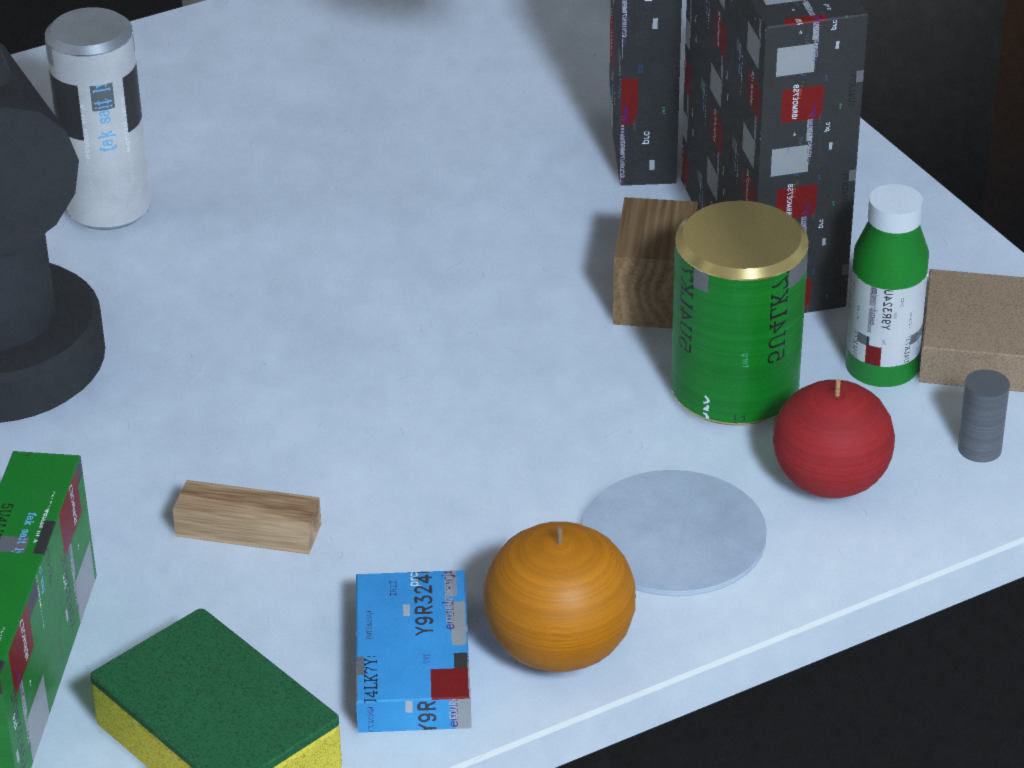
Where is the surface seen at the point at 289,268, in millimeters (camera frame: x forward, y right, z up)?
(1759, -137, 71)

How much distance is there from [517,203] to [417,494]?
0.29m

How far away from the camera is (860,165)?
184.2 cm

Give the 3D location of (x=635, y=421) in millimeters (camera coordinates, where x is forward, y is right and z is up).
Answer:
(1638, 71, -21)

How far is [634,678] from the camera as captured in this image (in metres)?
1.47

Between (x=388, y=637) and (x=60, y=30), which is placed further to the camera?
(x=60, y=30)

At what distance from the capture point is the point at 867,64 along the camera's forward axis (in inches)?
117.04

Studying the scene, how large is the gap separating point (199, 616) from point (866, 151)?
616mm

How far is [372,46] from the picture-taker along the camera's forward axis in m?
1.96

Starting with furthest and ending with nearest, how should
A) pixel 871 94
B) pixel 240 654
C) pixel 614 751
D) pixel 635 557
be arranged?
1. pixel 871 94
2. pixel 614 751
3. pixel 635 557
4. pixel 240 654

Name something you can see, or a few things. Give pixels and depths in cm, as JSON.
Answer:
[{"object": "cylinder", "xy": [983, 415], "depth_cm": 158.5}, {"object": "sponge", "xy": [211, 703], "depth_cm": 141.0}]

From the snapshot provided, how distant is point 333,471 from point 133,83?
30.0cm

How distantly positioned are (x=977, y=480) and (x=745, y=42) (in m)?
0.28

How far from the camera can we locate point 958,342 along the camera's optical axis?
164.9cm

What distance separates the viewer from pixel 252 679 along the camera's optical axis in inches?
56.01

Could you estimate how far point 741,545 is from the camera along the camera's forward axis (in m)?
1.55

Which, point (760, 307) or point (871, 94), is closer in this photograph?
point (760, 307)

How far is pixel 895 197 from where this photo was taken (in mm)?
1606
